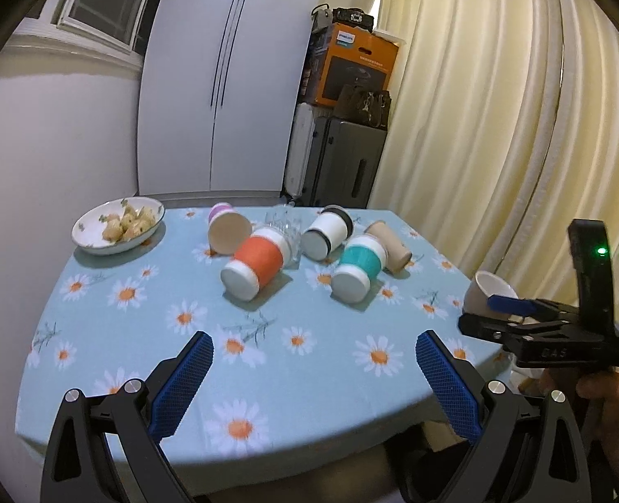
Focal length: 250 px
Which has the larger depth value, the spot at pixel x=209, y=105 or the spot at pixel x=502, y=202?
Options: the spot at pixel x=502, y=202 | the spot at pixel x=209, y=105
the spot at pixel x=209, y=105
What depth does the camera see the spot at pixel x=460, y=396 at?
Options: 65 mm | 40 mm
65 mm
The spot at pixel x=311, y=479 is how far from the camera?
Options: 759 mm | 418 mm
418 mm
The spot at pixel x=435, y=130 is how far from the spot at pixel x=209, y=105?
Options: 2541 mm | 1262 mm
1262 mm
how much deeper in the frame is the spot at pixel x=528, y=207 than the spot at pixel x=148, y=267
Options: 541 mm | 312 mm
312 mm
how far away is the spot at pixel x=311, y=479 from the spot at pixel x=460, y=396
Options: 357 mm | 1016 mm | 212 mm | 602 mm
602 mm
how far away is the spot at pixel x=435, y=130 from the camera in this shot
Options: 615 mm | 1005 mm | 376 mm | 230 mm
1005 mm
